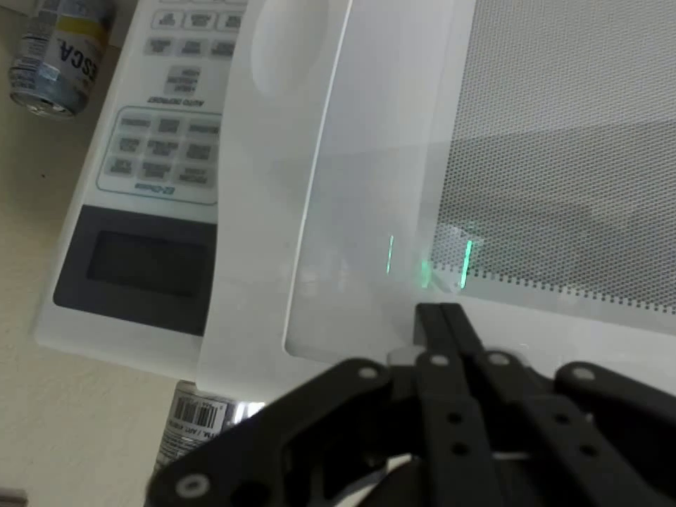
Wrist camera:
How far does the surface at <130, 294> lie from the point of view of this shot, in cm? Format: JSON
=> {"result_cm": 21.1}
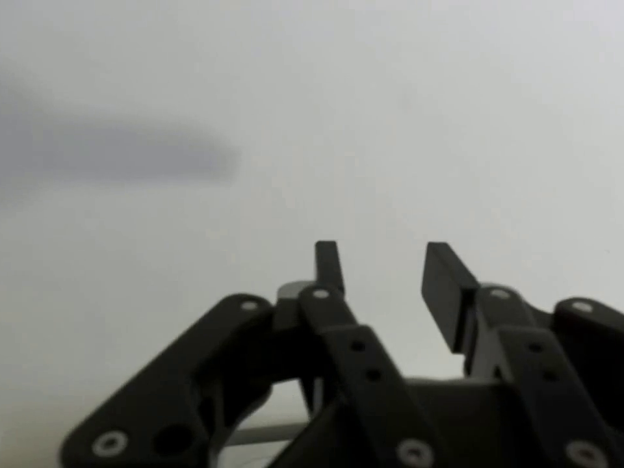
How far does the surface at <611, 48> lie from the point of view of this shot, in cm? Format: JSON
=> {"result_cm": 23.0}
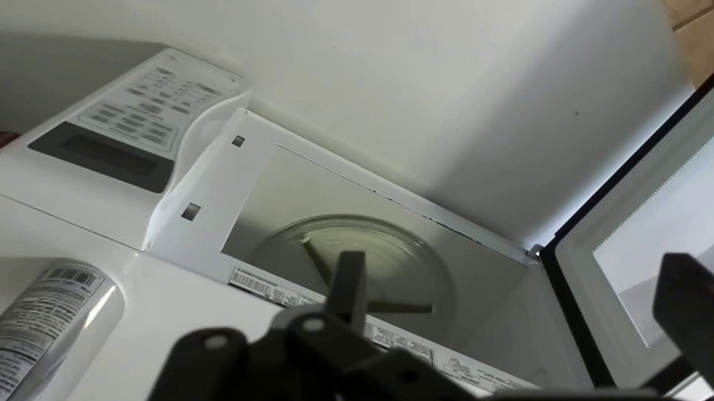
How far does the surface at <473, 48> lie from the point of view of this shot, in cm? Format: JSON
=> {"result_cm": 59.2}
